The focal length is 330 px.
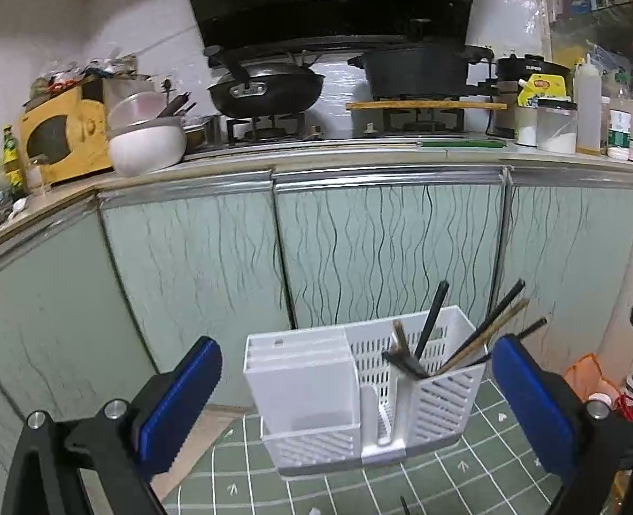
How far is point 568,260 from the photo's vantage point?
1.887 feet

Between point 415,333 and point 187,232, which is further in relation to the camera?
point 187,232

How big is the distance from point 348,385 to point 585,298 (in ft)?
2.31

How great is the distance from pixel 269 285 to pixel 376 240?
24.1 cm

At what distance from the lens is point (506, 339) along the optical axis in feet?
0.31

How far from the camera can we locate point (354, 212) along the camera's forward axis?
0.60 meters

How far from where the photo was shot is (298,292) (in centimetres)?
69.0

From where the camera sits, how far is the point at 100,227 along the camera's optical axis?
26.49 inches

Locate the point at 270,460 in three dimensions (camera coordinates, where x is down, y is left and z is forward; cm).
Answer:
(26.7, 6.8, 37.4)

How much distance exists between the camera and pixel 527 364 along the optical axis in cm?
8.0

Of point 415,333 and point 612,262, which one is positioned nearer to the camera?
point 415,333

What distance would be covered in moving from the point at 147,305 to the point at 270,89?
23.91 inches

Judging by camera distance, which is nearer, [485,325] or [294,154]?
[485,325]

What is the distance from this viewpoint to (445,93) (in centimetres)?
68.7

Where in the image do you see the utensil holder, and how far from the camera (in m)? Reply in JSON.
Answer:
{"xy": [355, 399], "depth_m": 0.296}

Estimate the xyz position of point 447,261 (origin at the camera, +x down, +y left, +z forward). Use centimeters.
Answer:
(0.9, -26.1, 62.4)

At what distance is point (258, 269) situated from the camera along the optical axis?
2.217ft

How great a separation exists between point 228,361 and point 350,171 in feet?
1.83
